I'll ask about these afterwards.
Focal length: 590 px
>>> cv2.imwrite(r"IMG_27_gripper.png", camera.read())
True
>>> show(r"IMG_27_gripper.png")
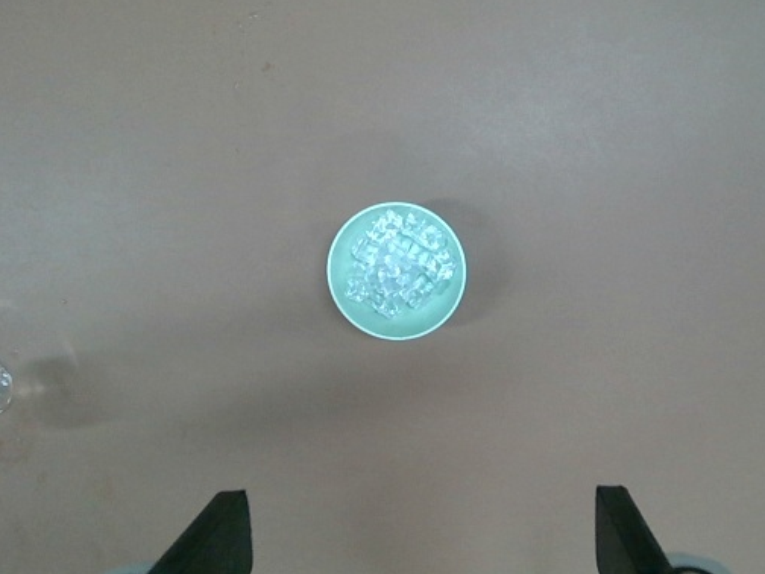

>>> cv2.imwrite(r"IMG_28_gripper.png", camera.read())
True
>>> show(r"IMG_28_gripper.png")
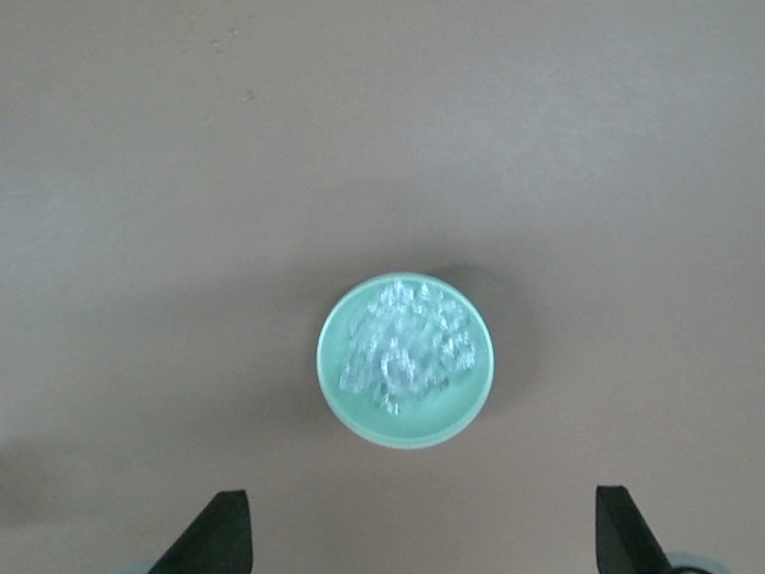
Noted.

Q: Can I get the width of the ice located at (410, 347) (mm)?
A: For the ice located at (410, 347), the width is 108 millimetres.
